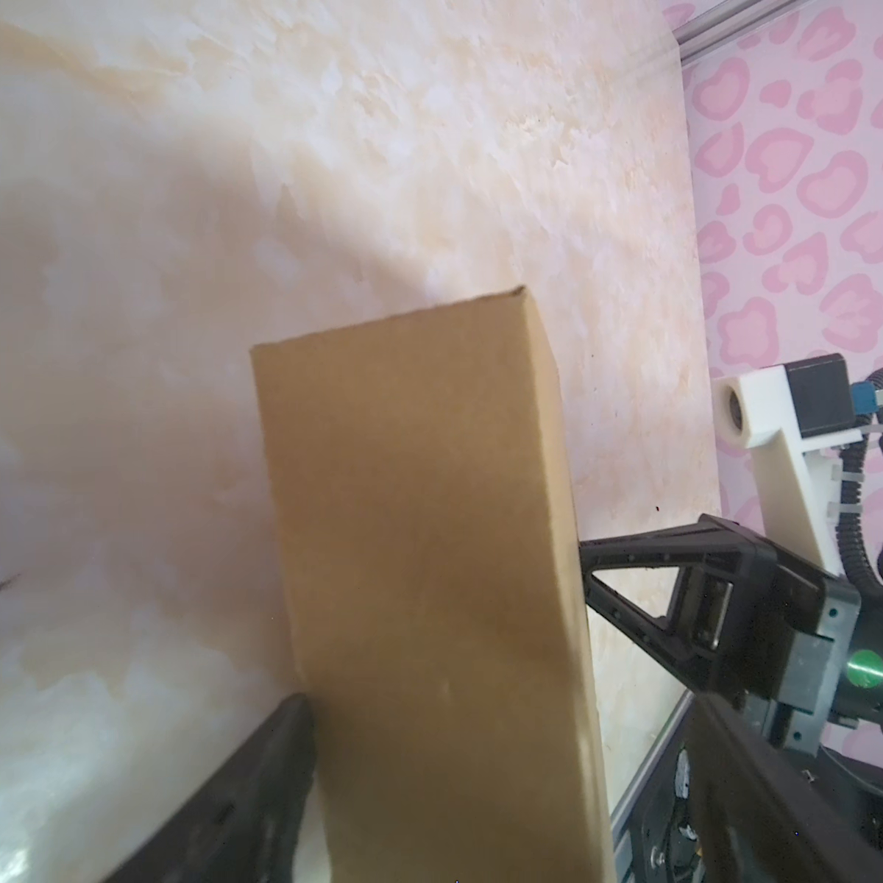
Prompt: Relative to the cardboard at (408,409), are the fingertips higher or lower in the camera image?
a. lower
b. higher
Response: a

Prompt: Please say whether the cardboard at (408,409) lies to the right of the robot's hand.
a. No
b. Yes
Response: a

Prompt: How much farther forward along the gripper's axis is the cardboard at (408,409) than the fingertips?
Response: 16 millimetres.

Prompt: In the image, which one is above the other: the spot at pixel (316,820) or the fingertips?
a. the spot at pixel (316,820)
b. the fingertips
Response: b

